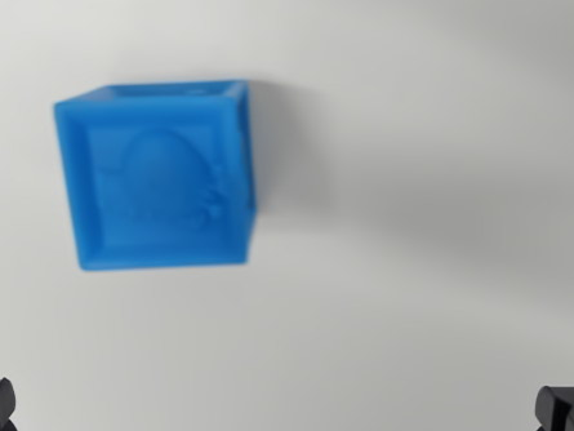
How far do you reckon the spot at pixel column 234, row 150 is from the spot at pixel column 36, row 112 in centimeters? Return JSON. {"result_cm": 9.4}
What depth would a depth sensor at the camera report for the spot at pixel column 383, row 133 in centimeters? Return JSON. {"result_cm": 24.9}
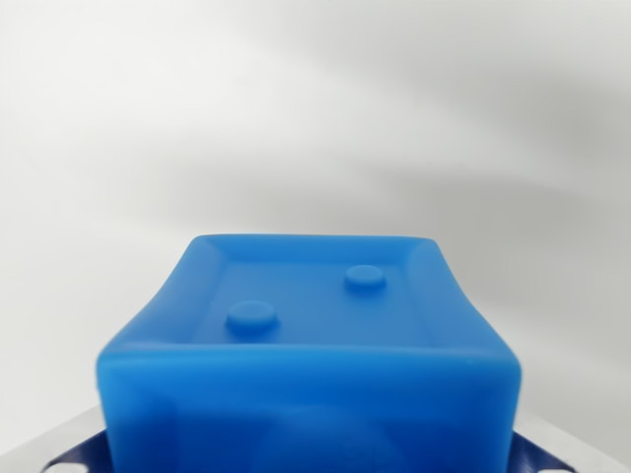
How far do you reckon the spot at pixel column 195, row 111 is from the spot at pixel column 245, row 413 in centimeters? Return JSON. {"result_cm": 17.1}
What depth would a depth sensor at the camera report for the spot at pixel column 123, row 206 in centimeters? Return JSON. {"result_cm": 22.8}
